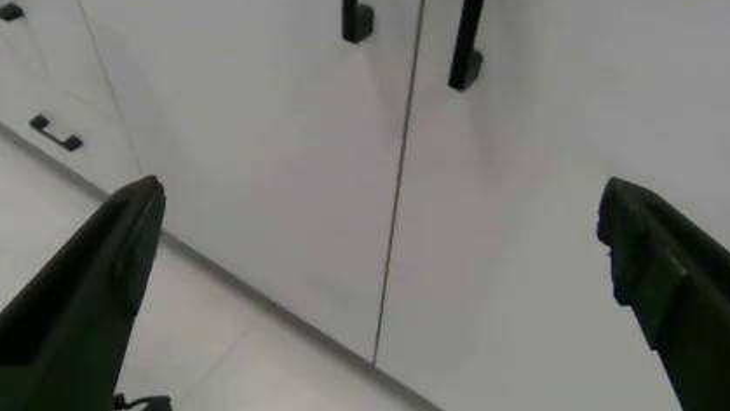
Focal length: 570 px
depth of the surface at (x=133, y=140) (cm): 74
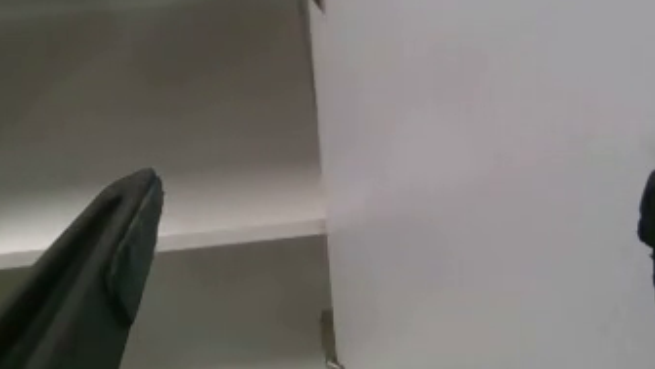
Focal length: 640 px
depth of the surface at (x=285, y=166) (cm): 56
